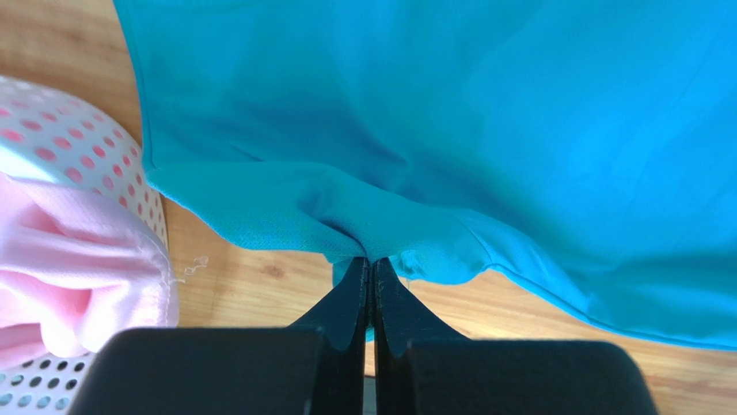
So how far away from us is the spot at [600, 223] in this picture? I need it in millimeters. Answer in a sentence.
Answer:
The camera is separated from the spot at [600, 223] by 242 millimeters.
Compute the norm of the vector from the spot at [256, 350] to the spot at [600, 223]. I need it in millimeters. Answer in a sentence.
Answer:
The Euclidean distance from the spot at [256, 350] to the spot at [600, 223] measures 263 millimeters.
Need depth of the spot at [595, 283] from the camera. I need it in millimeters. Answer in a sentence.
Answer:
From where the picture was taken, the spot at [595, 283] is about 254 millimeters away.
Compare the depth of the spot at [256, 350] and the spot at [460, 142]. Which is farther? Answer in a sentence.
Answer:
When the spot at [256, 350] and the spot at [460, 142] are compared by camera distance, the farther is the spot at [460, 142].
